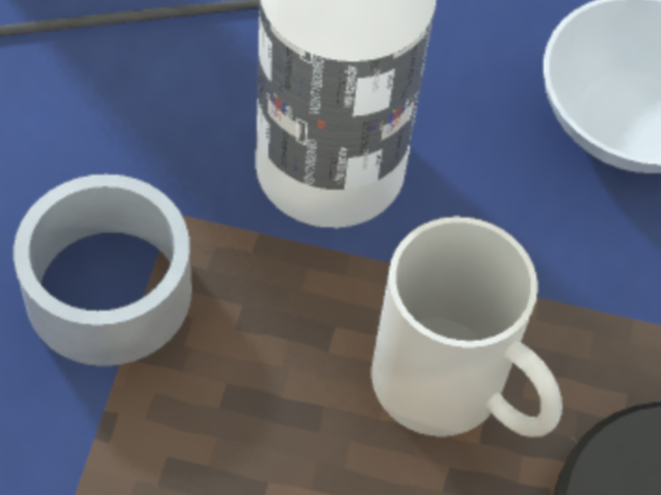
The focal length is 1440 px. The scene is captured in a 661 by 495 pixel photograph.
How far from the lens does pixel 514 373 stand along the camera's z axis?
0.787 metres

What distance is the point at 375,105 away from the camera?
730mm

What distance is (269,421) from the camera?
0.765 m

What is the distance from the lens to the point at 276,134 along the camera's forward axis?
774 mm

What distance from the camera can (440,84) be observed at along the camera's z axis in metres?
0.884

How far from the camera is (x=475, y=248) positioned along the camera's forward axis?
2.387 ft

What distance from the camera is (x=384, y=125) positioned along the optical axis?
0.752m
